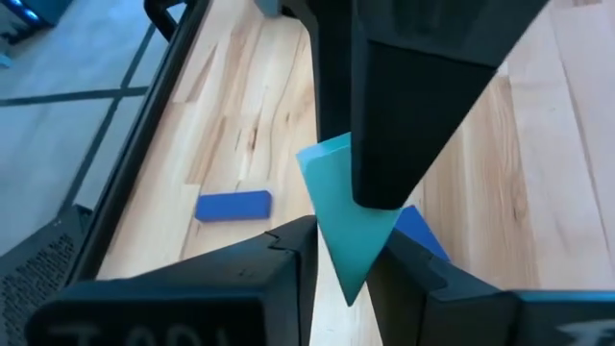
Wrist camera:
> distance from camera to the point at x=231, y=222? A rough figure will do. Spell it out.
Three hundred nine millimetres
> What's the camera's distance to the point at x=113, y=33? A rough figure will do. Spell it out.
Two thousand two hundred seventy-two millimetres
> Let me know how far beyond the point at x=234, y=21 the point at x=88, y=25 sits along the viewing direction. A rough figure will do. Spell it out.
One thousand nine hundred seventy-eight millimetres
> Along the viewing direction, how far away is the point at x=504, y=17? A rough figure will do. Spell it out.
Forty-nine millimetres
